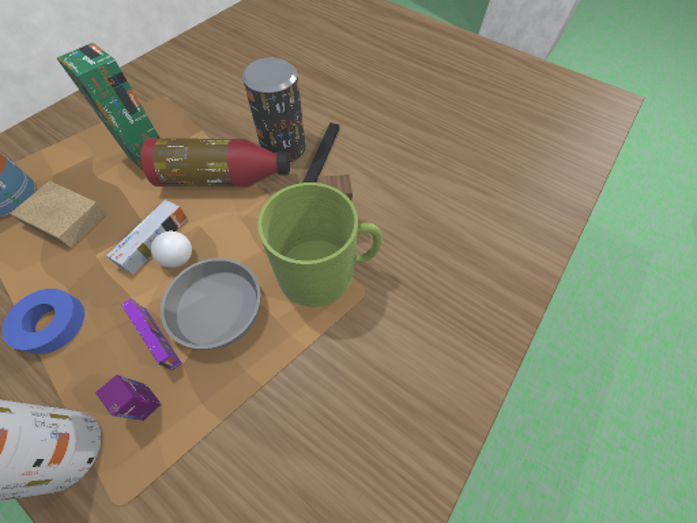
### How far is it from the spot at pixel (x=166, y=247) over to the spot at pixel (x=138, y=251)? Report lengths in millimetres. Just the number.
47

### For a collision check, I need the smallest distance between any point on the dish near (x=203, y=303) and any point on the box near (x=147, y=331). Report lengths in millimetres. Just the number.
9

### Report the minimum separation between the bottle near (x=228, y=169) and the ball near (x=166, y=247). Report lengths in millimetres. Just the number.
77

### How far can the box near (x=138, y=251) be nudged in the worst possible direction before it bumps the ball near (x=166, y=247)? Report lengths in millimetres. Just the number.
10

